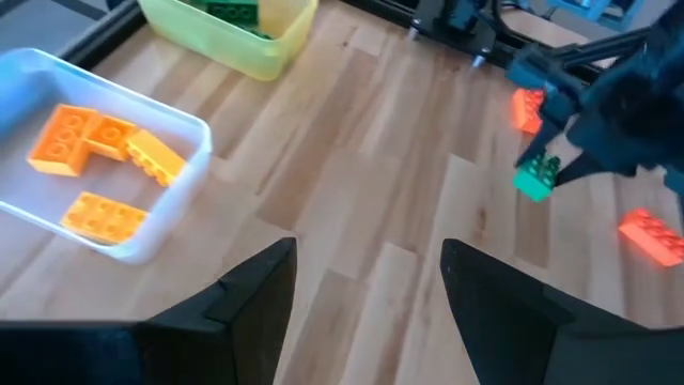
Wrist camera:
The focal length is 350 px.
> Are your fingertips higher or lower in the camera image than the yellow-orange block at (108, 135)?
lower
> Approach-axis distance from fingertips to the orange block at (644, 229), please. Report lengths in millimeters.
roughly 264 mm
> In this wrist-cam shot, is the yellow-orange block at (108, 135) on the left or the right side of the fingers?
left
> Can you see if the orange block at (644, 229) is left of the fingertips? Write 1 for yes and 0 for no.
0
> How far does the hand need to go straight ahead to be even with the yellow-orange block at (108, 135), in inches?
roughly 8.6 in
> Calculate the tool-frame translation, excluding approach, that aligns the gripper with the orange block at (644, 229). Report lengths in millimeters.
337 mm right, 116 mm down
